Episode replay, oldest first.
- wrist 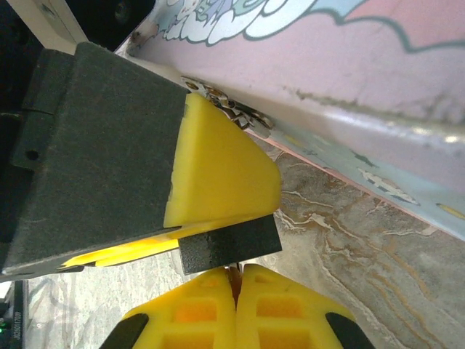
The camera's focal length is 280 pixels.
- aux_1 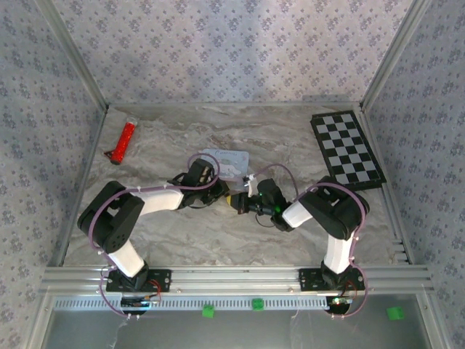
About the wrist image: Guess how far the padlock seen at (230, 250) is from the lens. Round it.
8 centimetres
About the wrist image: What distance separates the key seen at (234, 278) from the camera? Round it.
8 centimetres
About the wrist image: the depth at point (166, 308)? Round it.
7 centimetres
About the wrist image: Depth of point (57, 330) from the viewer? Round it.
25 centimetres
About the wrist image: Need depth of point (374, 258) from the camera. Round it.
10 centimetres
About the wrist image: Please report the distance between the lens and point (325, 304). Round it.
7 centimetres
